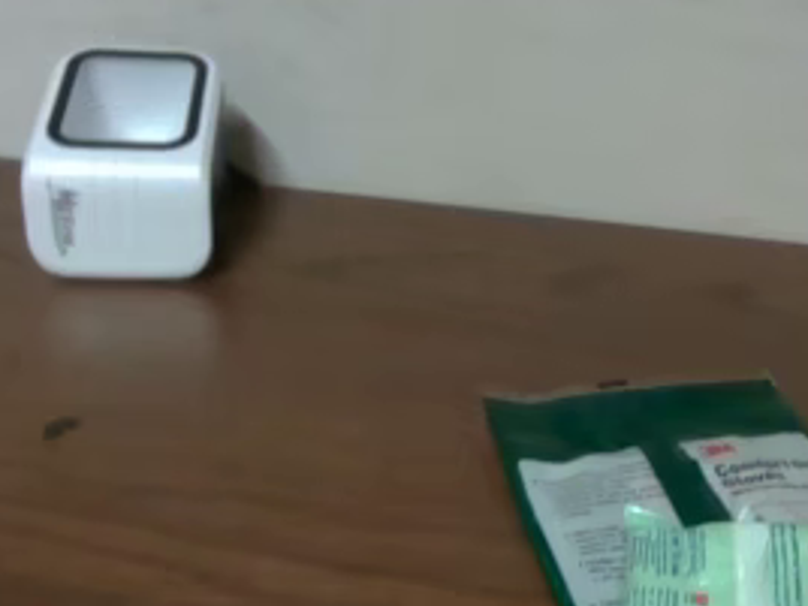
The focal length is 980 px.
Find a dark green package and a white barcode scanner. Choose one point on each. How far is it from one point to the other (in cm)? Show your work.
Dark green package: at (694, 450), depth ≈ 39.7 cm
White barcode scanner: at (119, 161), depth ≈ 47.0 cm
Difference in the image plane ≈ 29.7 cm
Depth difference = 47.0 - 39.7 = 7.3 cm
Total distance = √(difference in the image plane² + depth difference²) = √(29.7² + 7.3²) = 30.6 cm
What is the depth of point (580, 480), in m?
0.378
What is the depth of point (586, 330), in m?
0.498
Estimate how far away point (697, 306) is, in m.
0.533
